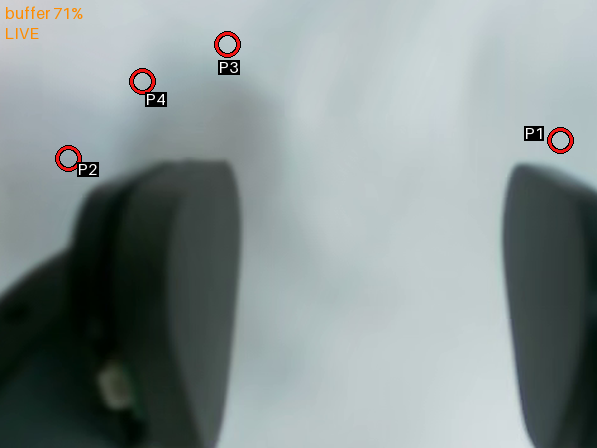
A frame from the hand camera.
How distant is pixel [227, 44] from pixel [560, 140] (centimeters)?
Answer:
Around 8.8 cm.
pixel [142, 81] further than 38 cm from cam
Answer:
Nope.
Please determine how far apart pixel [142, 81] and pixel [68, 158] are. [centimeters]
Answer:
Around 2.5 cm.
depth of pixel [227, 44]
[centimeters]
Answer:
Around 17.3 cm.
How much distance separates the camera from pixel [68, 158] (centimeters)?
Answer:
Around 17.0 cm.
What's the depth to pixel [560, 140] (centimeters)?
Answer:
Around 17.7 cm.
